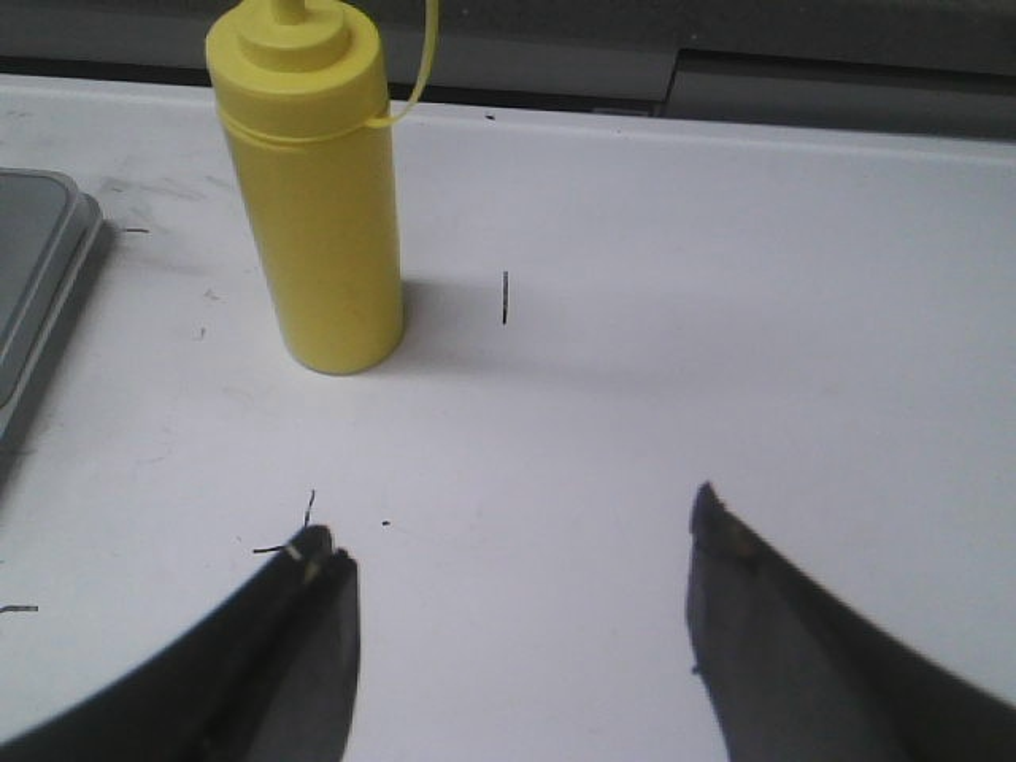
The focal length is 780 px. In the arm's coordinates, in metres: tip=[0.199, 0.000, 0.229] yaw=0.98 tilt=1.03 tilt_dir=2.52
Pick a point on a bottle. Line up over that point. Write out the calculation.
Bottle: pixel (294, 64)
Where the gripper would land: below the picture
Error right in the picture ~ -0.069 m
Error up in the picture ~ 0.193 m
Picture right, in the arm's axes = (cos(yaw), sin(yaw)) = (cos(0.98), sin(0.98)) = (0.557, 0.830)
Picture up, in the arm's axes = (-sin(yaw), cos(yaw)) = (-0.830, 0.557)
Move = error right * picture right + error up * picture up = -0.069 * (0.557, 0.830) + 0.193 * (-0.830, 0.557) = (-0.199, 0.050) m
Goal = tip + move = (0.199, 0.000) + (-0.199, 0.050) = (0.000, 0.050) m
Length of the move = sqrt((-0.199)**2 + 0.050**2) = 0.205 m
Lined up before the move (within 0.02 m)? 0.205 >= 0.02, so no
